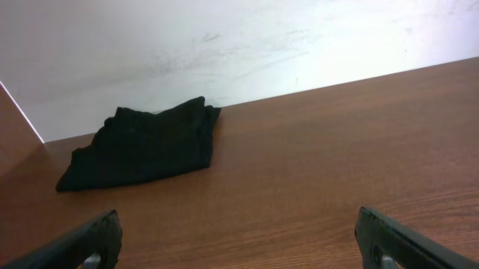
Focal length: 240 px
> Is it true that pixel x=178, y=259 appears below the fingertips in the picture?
Yes.
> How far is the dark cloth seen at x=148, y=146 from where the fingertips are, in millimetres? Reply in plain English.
435mm in a straight line.
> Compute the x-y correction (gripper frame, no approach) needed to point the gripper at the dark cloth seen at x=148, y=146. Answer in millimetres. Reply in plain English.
You'd move 186mm to the left and 164mm down.
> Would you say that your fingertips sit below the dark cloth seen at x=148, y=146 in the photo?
Yes.
